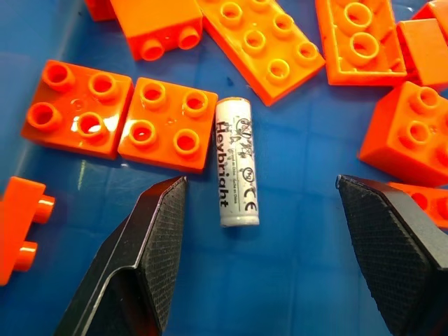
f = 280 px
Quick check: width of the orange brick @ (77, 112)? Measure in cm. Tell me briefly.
The real width of the orange brick @ (77, 112) is roughly 3.0 centimeters.

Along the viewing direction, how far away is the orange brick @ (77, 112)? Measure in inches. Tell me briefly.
The distance from the camera to the orange brick @ (77, 112) is 3.7 inches.

